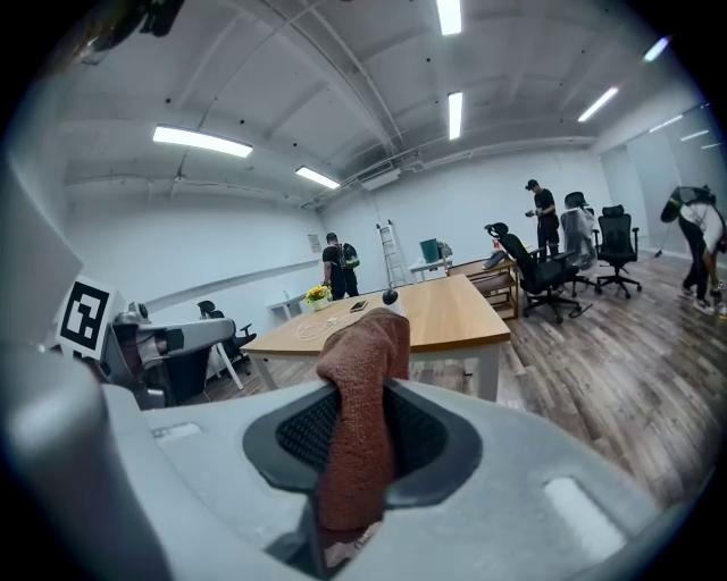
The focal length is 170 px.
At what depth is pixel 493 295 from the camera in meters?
1.839

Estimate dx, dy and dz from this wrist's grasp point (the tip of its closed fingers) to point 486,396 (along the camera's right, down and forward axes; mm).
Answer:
(355, 248, 278)

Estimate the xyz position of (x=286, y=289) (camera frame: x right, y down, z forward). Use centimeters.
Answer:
(-175.2, -4.5, 363.1)

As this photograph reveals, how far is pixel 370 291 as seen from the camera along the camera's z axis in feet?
16.677

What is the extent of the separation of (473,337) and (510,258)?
1624 millimetres

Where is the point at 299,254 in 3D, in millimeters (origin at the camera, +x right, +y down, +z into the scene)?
(-1653, -934, 4087)

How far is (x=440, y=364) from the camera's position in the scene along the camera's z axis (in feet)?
4.452

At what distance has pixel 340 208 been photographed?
4.873m

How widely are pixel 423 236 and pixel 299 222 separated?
325.9 centimetres

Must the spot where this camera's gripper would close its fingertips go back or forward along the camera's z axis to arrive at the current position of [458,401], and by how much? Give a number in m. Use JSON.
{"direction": "back", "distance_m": 0.037}

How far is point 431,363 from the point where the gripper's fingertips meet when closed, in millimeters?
1551

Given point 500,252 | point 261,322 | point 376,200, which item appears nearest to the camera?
point 500,252

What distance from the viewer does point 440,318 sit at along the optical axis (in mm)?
519

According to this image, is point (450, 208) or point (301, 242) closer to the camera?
point (450, 208)

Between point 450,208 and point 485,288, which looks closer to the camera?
point 485,288

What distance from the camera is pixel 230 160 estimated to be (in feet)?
6.464

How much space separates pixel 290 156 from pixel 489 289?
143.43 inches

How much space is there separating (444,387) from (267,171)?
428.0cm

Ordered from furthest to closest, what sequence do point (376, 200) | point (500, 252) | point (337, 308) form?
1. point (376, 200)
2. point (500, 252)
3. point (337, 308)

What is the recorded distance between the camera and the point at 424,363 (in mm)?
1438

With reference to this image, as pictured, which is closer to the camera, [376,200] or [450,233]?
[450,233]

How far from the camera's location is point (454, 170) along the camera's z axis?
339.0 centimetres

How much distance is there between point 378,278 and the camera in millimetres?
4898

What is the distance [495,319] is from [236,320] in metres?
3.411

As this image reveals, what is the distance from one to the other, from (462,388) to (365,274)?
13.947ft

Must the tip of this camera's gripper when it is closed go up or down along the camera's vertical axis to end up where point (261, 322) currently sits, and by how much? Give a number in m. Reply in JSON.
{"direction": "down", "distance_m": 0.544}

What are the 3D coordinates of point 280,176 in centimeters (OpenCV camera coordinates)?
(-181.2, -246.1, 301.9)
